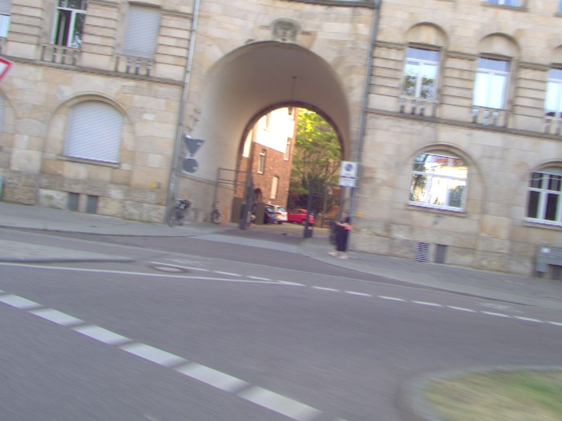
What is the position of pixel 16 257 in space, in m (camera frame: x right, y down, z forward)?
(-4.04, 0.69, 7.67)

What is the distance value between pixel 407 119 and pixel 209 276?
12278mm

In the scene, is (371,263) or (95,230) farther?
(371,263)

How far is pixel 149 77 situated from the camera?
19116mm

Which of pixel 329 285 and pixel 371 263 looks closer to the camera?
pixel 329 285

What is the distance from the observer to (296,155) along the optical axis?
175ft

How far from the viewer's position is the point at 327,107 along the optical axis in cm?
2840

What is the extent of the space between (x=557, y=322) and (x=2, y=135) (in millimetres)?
20438

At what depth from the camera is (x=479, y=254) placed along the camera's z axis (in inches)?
706

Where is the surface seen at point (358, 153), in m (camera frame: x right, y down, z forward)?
(3.14, -2.20, 18.50)

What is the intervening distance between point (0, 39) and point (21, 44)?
87 cm

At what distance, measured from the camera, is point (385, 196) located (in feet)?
60.1

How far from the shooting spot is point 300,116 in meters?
55.2

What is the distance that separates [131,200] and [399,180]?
10.6 meters

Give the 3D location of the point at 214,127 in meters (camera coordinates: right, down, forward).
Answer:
(-3.26, -4.02, 23.99)

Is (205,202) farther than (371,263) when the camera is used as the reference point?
Yes

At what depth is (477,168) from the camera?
1816 cm

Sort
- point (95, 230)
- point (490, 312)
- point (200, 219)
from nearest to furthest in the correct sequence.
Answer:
point (490, 312) → point (95, 230) → point (200, 219)

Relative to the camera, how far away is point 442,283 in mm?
12427

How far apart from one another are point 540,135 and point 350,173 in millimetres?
7724

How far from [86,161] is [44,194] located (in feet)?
6.81

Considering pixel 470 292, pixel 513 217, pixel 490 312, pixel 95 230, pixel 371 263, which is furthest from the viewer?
pixel 513 217

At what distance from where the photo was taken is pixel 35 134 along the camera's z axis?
19.5 meters
